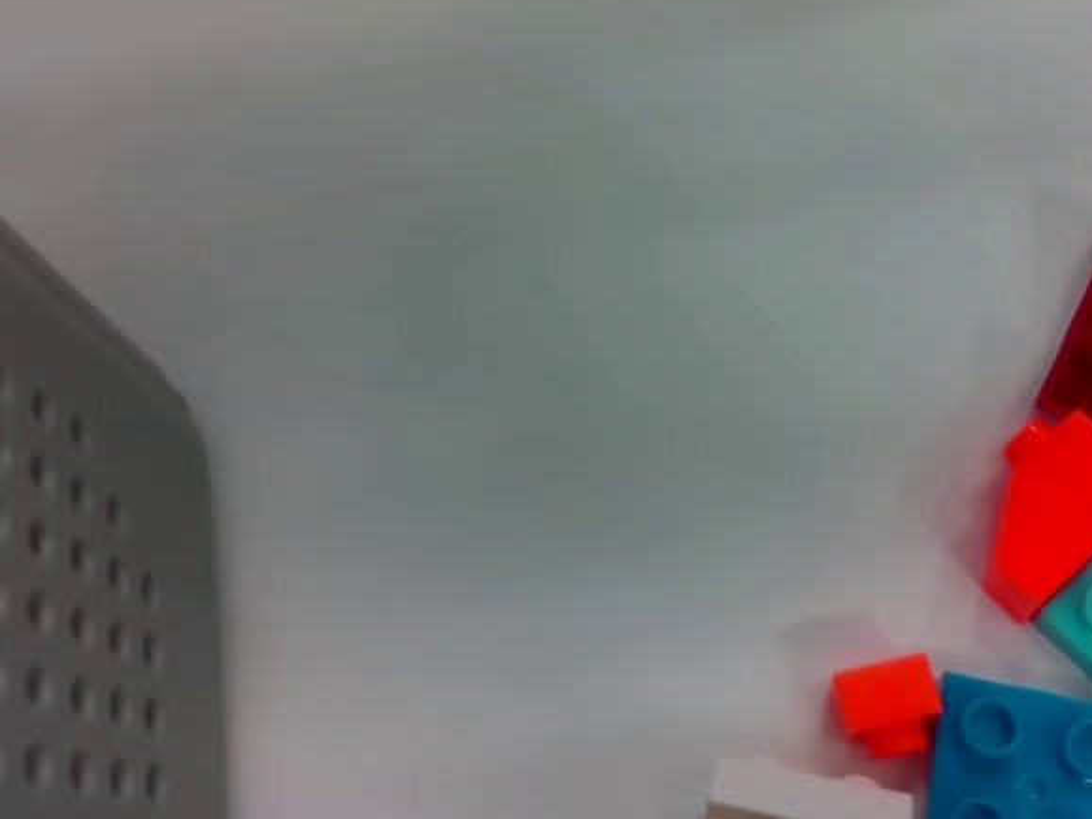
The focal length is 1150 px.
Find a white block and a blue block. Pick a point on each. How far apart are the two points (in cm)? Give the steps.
White block: pixel (751, 789), depth ≈ 18.4 cm
Blue block: pixel (1021, 753), depth ≈ 18.4 cm
Gap across the image ≈ 4.3 cm
Depth gap = 18.4 - 18.4 = 0.0 cm
Straight-line distance = sqrt(gap across the image^2 + depth gap^2) = sqrt(4.3^2 + 0.0^2) = 4.3 cm
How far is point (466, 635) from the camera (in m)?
0.214
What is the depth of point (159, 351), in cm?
24.9
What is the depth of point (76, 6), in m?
0.293
